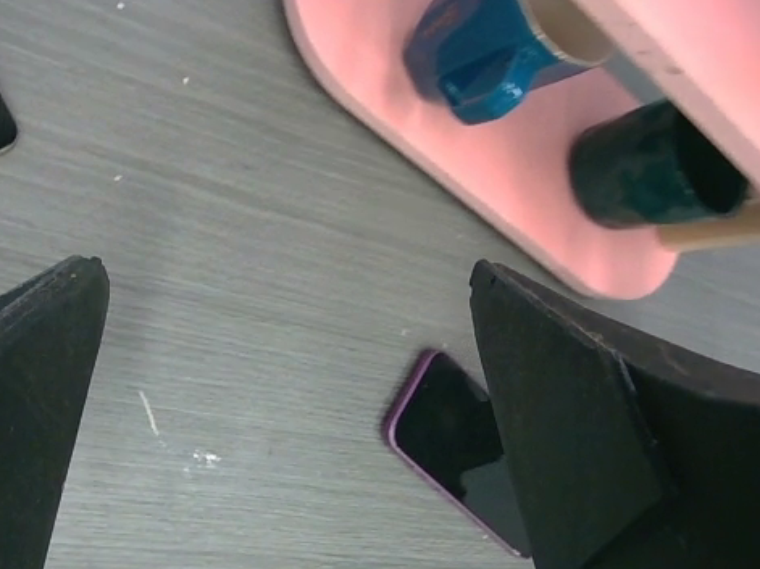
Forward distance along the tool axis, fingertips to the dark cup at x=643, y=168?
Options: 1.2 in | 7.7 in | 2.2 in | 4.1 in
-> 7.7 in
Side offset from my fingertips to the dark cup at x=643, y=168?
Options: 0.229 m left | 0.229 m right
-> 0.229 m right
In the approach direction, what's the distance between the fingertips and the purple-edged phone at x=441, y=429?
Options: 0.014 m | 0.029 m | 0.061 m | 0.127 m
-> 0.061 m
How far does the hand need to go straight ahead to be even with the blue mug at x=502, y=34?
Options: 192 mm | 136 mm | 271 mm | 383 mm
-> 192 mm
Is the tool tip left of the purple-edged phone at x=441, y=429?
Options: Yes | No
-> Yes
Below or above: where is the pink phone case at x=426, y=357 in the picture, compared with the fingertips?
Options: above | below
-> below
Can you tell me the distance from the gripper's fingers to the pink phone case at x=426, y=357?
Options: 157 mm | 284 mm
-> 284 mm
